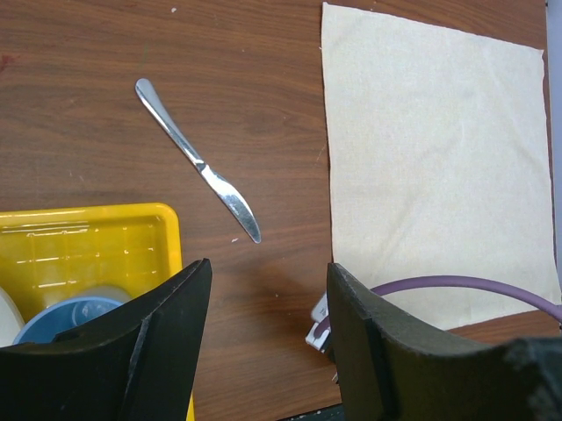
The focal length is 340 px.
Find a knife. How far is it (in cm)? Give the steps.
Position in the image: (225, 190)
Opposite edges: (137, 81), (260, 234)
Apparent size = √((260 − 137)² + (234 − 81)²) = 196 px
True size ≈ 22.0 cm
Distance = focal length × true size ÷ apparent size = 340 × 22.0 ÷ 196 = 38.2 cm
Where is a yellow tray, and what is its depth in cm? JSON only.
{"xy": [59, 253], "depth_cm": 33.3}
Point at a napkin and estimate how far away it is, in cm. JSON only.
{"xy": [435, 116], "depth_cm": 54.4}
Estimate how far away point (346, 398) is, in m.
0.105
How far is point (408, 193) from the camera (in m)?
0.517
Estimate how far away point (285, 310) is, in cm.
43.2
